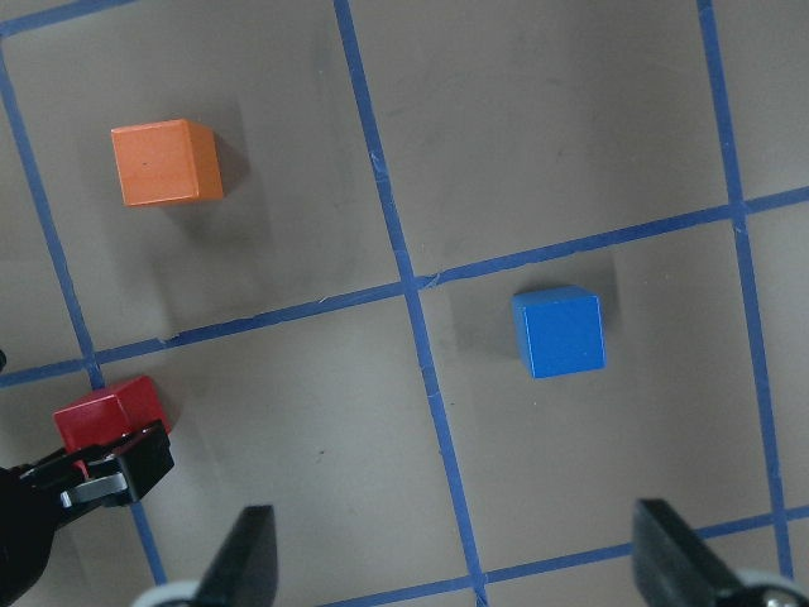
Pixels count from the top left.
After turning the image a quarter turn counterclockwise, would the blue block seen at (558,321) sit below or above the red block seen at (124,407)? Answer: Above.
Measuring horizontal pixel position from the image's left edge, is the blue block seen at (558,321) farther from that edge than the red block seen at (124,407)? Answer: Yes.
